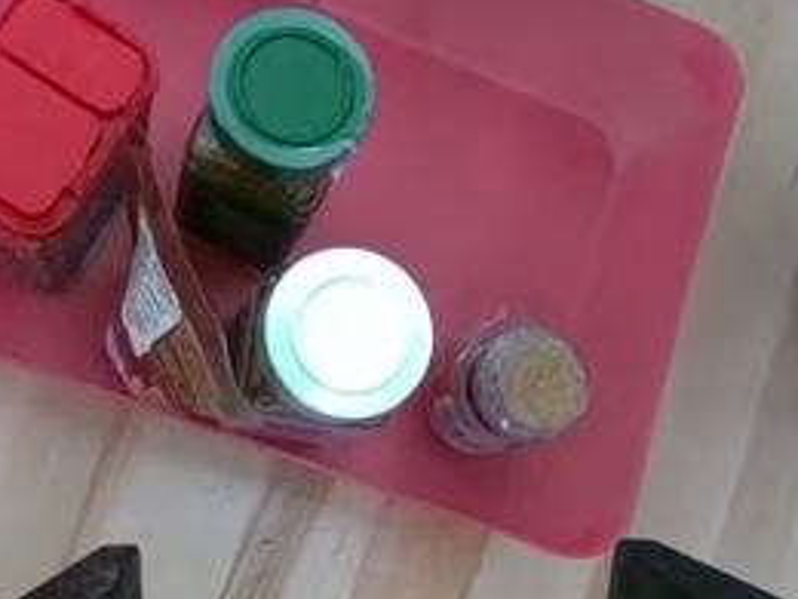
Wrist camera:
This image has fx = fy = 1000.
### If a cursor moved straight across the picture from right to left, would it pass the green-lidded jar @ 293,90 before the small spice jar @ 511,400? Return JSON.
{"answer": "no"}

### If the camera were level and pointing due south, would the red-lidded container @ 41,112 be toward the east or west? Return JSON.
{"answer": "east"}

### Seen from the camera, does reaching the green-lidded jar @ 293,90 from its right put the hand between the small spice jar @ 511,400 and the green-lidded jar @ 293,90? Return JSON.
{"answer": "yes"}

